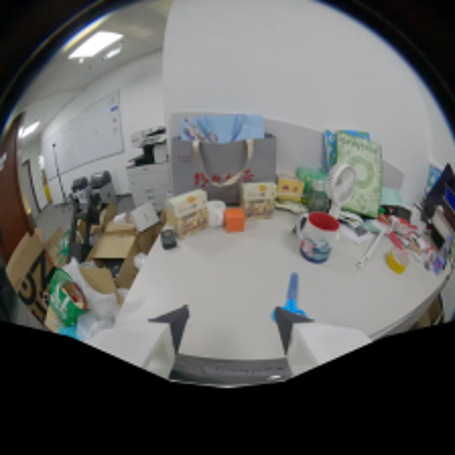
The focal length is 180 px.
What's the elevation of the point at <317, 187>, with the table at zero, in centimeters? 10.2 cm
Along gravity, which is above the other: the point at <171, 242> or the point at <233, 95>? The point at <233, 95>
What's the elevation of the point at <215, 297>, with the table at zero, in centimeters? 0.0 cm
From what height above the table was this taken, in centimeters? 29.0 cm
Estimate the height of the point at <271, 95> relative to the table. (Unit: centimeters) 40.4 cm
